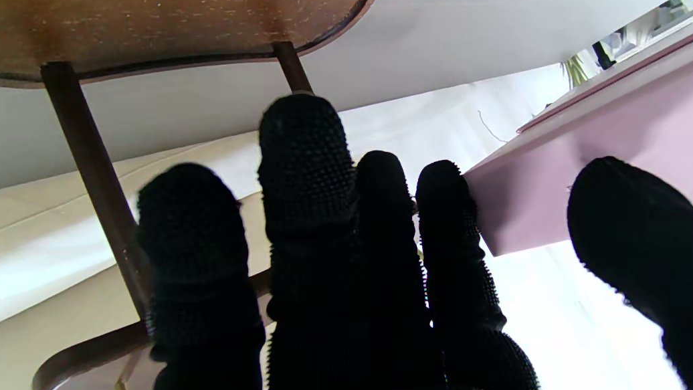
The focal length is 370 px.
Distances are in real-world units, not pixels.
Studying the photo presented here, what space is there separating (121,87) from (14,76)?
0.068 m

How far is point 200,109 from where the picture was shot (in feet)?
1.150

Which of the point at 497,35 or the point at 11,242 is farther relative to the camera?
the point at 497,35

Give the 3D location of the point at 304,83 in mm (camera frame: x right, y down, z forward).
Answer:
(-29, -80, 267)

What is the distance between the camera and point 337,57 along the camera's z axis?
1.191 ft

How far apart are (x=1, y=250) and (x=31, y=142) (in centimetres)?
13.3

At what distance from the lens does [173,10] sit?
19.9cm

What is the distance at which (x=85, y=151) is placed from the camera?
0.661ft

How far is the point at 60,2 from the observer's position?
0.556 ft

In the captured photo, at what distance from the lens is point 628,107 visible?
0.084 m

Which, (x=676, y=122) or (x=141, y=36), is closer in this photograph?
(x=676, y=122)

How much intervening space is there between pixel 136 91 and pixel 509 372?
0.297 m

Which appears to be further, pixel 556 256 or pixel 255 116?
pixel 556 256

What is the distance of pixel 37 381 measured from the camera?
159mm

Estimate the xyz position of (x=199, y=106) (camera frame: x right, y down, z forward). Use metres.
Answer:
(-0.131, -0.080, 0.343)

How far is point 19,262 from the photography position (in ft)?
1.190

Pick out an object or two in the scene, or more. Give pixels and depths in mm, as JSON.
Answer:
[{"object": "box", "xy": [645, 138], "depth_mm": 85}]

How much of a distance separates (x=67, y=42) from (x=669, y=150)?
25.3 cm
